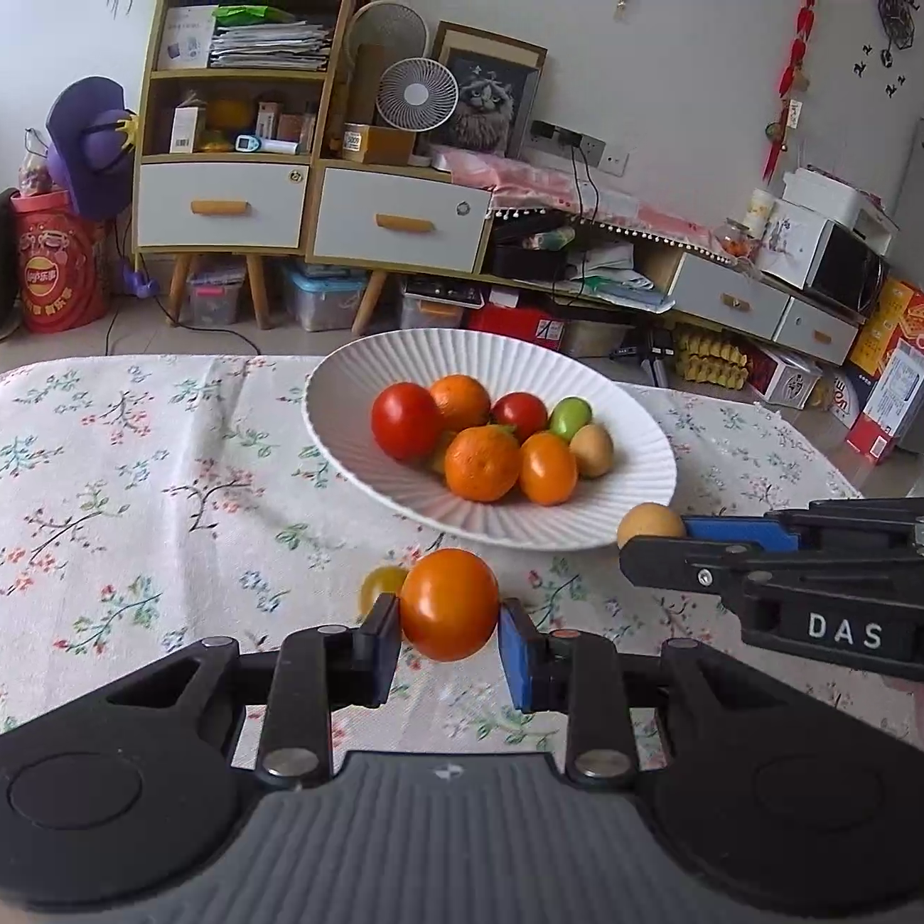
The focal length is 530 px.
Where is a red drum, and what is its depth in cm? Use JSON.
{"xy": [61, 274], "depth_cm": 88.3}
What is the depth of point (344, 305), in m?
1.144
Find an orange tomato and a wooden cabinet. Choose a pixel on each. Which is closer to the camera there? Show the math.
Orange tomato: pixel (448, 605), depth: about 14.0 cm
Wooden cabinet: pixel (230, 200), depth: about 88.1 cm
Depths: 14.0 < 88.1
Closer to the camera: orange tomato
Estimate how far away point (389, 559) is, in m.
0.243
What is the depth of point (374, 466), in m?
0.247
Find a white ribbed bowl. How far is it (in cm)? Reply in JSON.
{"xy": [486, 356], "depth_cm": 35.7}
